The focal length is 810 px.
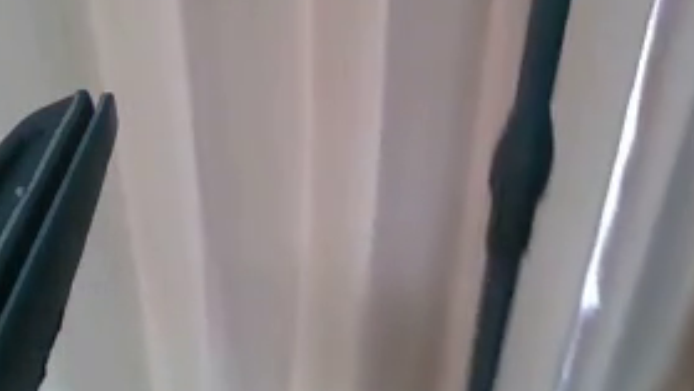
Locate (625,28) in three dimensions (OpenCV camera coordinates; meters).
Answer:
(0.203, -0.122, 0.580)

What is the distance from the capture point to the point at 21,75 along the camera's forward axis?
0.679 m

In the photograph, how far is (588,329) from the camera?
77.1 centimetres

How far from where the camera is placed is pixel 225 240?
0.778m

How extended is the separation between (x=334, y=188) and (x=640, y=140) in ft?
0.849

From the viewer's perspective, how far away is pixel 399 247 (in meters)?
0.745

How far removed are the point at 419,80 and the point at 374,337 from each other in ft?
0.956

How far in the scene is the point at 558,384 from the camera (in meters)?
0.821

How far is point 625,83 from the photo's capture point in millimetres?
607

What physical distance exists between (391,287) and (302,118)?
0.641 ft

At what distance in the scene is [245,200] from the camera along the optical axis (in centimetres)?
74.9

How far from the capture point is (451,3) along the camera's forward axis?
2.020 feet

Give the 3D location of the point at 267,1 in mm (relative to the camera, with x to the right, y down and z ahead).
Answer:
(-61, -151, 618)

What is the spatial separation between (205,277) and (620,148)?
41.3 cm

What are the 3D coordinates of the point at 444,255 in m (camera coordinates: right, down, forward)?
(0.090, 0.053, 0.749)

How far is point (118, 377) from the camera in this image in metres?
0.926
